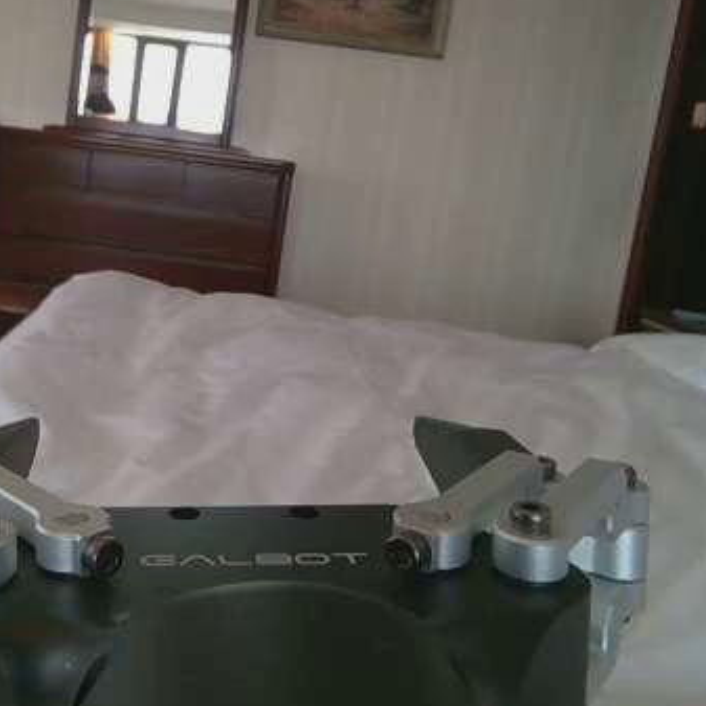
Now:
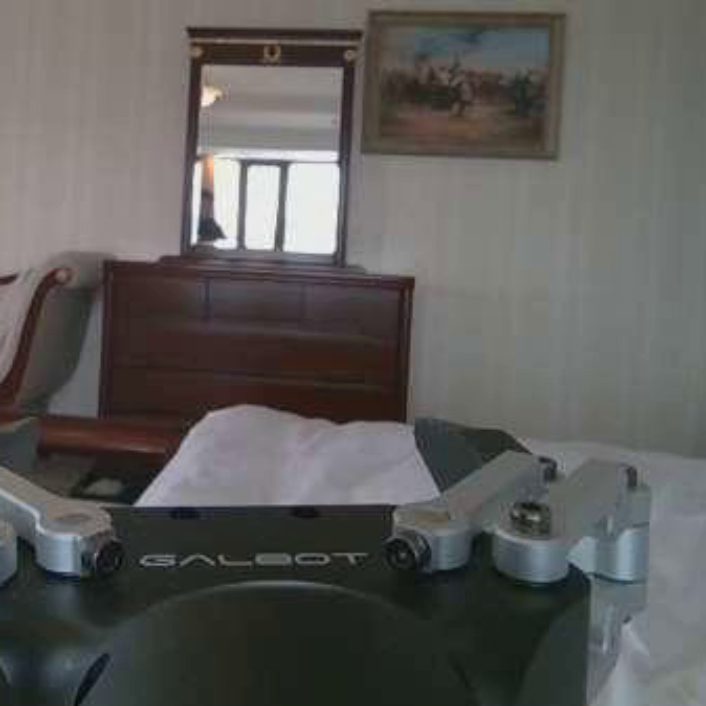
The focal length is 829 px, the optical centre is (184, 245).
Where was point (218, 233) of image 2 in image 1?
[108, 107]
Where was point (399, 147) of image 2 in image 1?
[292, 33]
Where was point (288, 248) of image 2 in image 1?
[175, 126]
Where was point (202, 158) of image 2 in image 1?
[96, 30]
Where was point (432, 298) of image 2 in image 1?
[310, 184]
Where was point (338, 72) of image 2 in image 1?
out of view
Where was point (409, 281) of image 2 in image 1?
[290, 166]
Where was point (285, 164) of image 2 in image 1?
[183, 45]
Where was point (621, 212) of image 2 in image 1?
[494, 115]
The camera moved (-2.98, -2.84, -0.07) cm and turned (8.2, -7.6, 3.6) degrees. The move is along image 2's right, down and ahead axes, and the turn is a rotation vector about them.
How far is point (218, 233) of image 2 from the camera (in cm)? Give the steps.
Match in image 1: (108, 107)
Lens distortion: small
With the camera's turn undone = (108, 107) rotated by (-8.2, 7.6, -3.6) degrees = (214, 229)
Parallax in x = 214 - 218 = -4 px, too small to triangulate
Depth: about 358.9 cm
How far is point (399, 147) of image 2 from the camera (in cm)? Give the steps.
Match in image 1: (292, 33)
Lens distortion: small
With the camera's turn undone = (292, 33) rotated by (-8.2, 7.6, -3.6) degrees = (392, 142)
Parallax in x = 392 - 399 = -7 px, too small to triangulate
Depth: about 350.4 cm
